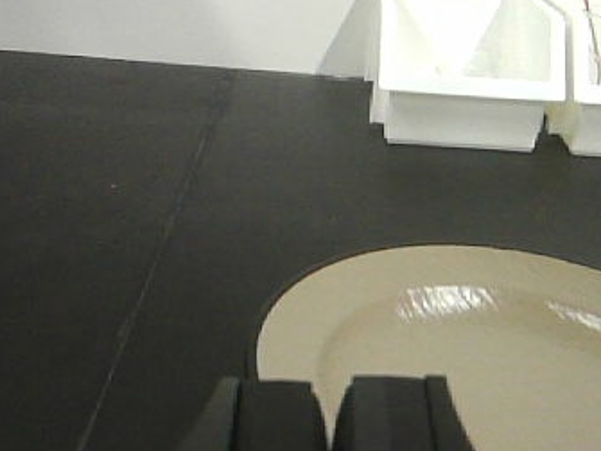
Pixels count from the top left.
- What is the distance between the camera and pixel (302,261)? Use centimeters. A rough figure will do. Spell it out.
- Fifty-five centimetres.
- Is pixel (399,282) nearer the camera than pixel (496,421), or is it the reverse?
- Pixel (496,421).
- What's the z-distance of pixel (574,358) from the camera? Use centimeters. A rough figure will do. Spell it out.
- Forty-two centimetres.
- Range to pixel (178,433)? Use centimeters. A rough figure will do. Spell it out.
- Forty centimetres.
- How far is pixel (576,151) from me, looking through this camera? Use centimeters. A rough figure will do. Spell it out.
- Seventy-six centimetres.
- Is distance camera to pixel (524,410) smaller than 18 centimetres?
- No.
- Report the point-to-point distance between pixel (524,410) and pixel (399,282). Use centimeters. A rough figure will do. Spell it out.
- Ten centimetres.
